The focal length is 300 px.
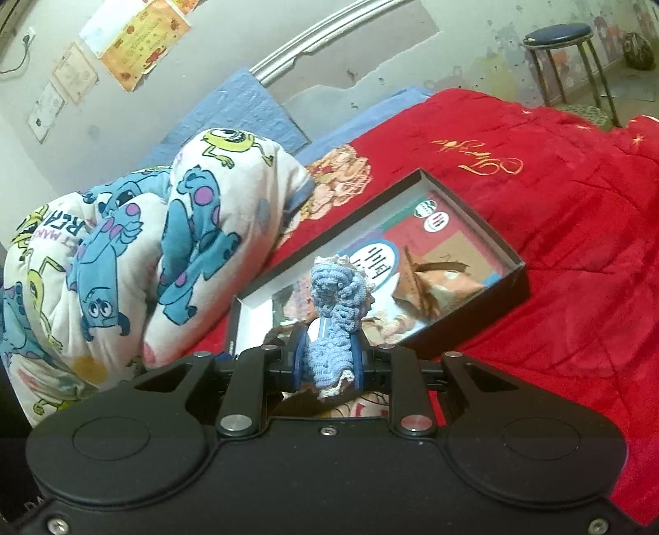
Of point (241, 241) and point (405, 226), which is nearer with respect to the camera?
point (405, 226)

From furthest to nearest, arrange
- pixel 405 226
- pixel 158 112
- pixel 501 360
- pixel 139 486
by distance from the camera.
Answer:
pixel 158 112
pixel 405 226
pixel 501 360
pixel 139 486

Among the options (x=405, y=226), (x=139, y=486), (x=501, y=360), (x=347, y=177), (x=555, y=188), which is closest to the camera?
(x=139, y=486)

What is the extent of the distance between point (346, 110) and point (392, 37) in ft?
1.203

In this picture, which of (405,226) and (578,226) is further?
(405,226)

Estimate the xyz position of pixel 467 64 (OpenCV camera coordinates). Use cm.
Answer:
(58.4, -81.6, 100.1)

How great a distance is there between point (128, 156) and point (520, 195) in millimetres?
1423

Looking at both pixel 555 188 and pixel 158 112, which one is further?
pixel 158 112

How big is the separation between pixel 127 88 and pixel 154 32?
10.54 inches

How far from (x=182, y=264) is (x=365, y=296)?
440 mm

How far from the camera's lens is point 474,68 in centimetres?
100.9

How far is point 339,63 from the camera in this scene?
1000 millimetres

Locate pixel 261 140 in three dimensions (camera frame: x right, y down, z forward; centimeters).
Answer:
(-14.0, -25.1, 60.8)

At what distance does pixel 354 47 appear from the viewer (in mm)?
966

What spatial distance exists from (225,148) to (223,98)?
684mm

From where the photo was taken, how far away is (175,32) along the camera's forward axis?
0.851m

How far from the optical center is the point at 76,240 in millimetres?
539

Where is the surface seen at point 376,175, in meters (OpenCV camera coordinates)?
(0.084, -0.146, 0.517)

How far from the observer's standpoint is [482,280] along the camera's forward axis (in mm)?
244

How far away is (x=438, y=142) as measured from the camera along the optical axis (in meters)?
0.467

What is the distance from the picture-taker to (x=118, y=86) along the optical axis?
3.028 feet

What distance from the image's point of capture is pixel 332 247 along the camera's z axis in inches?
16.33

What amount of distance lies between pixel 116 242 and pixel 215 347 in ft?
0.916
